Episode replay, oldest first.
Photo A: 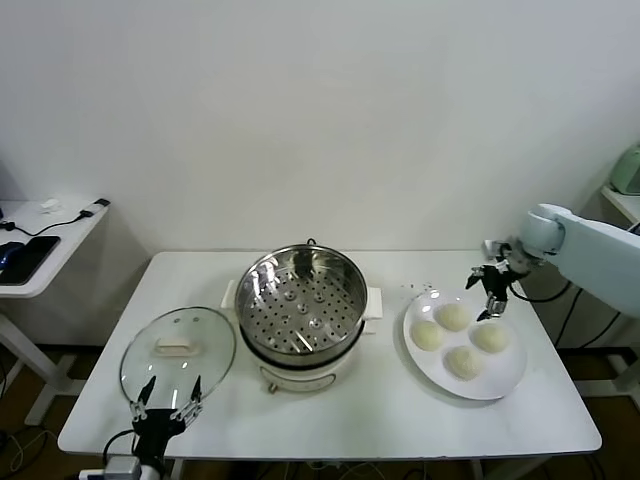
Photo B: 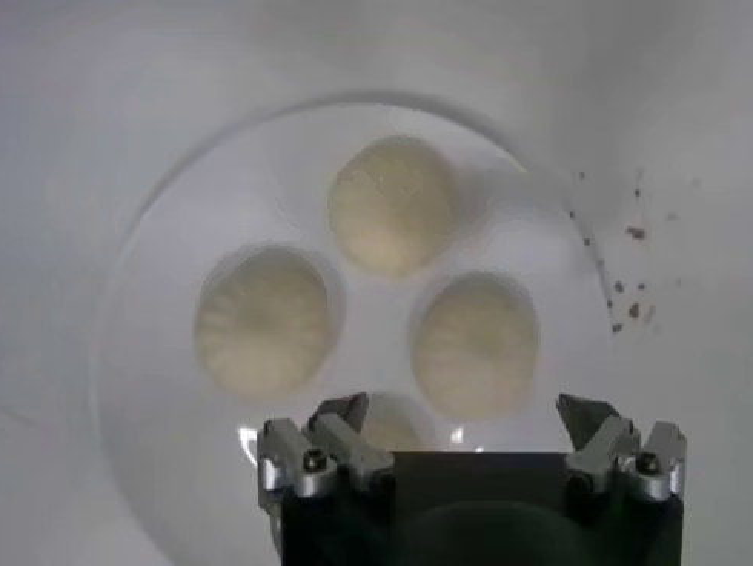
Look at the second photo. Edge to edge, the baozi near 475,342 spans 8.4 cm.
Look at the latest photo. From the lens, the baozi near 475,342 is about 32.9 cm away.
